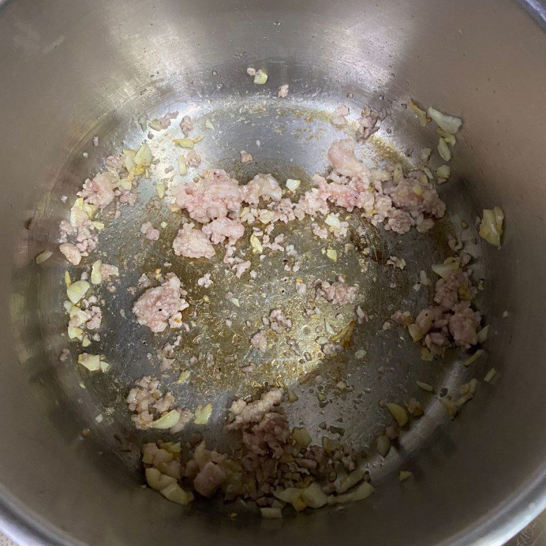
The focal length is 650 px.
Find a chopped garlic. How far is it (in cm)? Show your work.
Pixel: (492, 225)
Edges: (491, 243), (494, 207)
Size in pixels = √((494 - 491)² + (243 - 207)²) = 36 px
Real size ≈ 1.5 cm
Distance = focal length · real size / size in pixels = 650 · 1.5 / 36 = 27.1 cm
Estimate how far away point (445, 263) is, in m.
0.275
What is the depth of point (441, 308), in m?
0.268
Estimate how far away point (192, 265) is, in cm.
27.7
